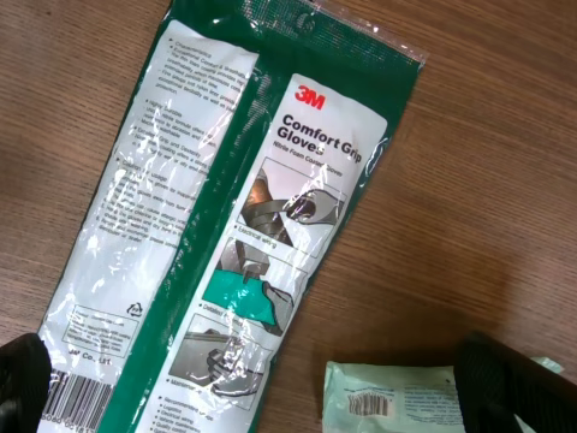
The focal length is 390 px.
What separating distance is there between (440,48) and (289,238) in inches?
5.63

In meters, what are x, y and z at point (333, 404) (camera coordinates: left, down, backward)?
(-0.026, 0.112, -0.234)

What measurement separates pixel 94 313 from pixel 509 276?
249mm

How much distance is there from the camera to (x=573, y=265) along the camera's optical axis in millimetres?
264

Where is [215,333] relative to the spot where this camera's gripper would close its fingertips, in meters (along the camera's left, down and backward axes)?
(0.031, 0.031, -0.119)

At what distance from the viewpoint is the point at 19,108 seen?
0.20m

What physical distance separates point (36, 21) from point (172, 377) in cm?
20.6

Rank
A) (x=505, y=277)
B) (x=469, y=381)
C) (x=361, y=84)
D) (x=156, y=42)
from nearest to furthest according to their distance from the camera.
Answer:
(x=469, y=381), (x=156, y=42), (x=361, y=84), (x=505, y=277)

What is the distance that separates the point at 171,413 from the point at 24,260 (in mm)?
119

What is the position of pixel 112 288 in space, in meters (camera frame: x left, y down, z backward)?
(0.095, 0.038, -0.202)

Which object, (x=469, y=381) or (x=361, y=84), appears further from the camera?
(x=361, y=84)

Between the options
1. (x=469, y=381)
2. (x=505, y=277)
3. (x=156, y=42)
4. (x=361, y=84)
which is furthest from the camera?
(x=505, y=277)

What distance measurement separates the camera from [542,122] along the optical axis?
25.1 cm

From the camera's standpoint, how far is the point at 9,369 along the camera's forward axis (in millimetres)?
71

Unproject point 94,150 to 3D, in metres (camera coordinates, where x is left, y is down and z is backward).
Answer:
(0.107, -0.036, -0.206)

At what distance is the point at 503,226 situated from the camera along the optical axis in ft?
0.83

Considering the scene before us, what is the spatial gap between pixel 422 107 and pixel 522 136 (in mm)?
67

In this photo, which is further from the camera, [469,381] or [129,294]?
[129,294]

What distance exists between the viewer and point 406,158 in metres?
0.24

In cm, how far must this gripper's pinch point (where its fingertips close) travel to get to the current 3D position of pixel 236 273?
12.0

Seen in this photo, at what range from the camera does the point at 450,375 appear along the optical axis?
94 mm

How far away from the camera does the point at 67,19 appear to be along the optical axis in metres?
0.20

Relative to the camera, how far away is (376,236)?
23.9 centimetres

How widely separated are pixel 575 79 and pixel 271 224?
0.21m

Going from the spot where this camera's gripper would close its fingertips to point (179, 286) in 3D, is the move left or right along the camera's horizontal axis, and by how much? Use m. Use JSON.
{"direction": "left", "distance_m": 0.050}

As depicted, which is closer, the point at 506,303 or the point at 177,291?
the point at 177,291

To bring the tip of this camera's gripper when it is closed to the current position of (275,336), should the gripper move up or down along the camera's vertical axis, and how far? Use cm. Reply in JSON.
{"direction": "down", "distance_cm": 3.2}
